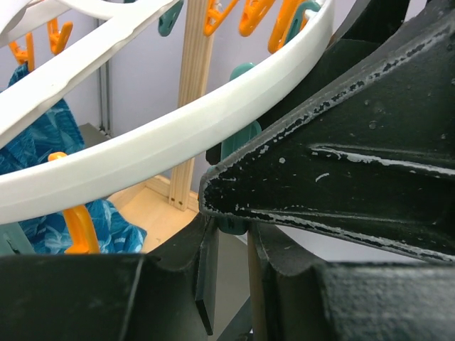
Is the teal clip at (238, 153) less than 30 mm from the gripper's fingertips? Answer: nope
